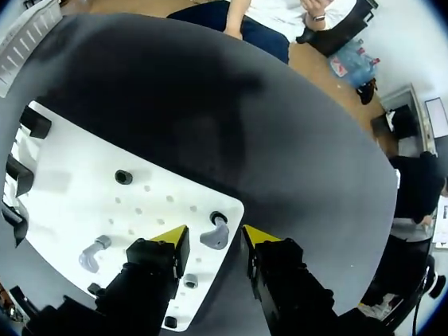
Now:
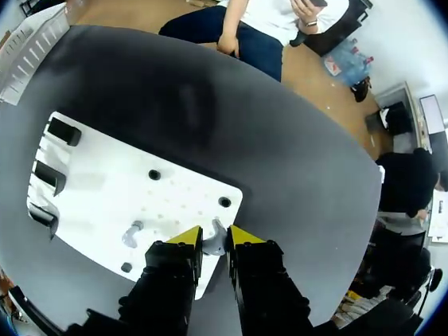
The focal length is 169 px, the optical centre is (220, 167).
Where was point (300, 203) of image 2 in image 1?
[314, 216]
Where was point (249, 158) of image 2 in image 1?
[252, 157]
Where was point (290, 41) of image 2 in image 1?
[297, 38]
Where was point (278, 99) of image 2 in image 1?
[289, 86]
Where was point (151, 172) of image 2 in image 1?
[118, 173]
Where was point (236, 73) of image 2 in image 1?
[238, 54]
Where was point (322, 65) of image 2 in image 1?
[328, 66]
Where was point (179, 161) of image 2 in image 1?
[158, 160]
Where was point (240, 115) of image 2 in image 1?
[242, 102]
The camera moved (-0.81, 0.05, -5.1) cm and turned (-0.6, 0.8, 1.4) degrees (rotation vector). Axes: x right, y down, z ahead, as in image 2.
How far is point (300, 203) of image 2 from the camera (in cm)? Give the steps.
Same point in image 1: (314, 216)
Lens distortion: too large to triangulate
Depth ≈ 21.8 cm
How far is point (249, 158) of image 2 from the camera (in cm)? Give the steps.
Same point in image 1: (252, 157)
Lens distortion: small
Corrected for the turn = (252, 157) rotated by (0.6, -0.8, -1.4) degrees = (249, 155)
Shift in y = 155 − 158 = -3 px, too small to triangulate
Depth ≈ 20.8 cm
